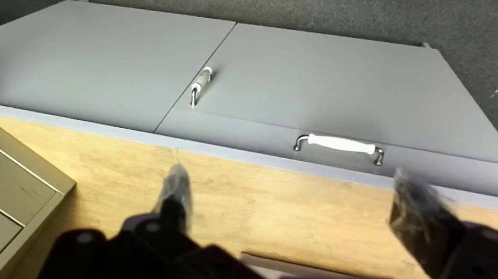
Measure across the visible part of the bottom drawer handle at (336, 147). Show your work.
Real span ≈ 12.9 cm
Opposite edges: (296, 140), (383, 156)
Span in the image = √((383 - 296)² + (156 - 140)²) = 88 px
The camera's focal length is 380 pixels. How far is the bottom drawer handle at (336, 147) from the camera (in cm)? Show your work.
Distance from the camera = focal length · real span / span in the image = 380 · 12.9 / 88 = 55.7 cm
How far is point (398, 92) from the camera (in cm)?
81.1
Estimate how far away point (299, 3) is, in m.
1.172
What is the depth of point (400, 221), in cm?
15.4
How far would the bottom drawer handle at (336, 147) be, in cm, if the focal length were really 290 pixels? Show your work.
Distance from the camera = focal length · real span / span in the image = 290 · 12.9 / 88 = 42.5 cm
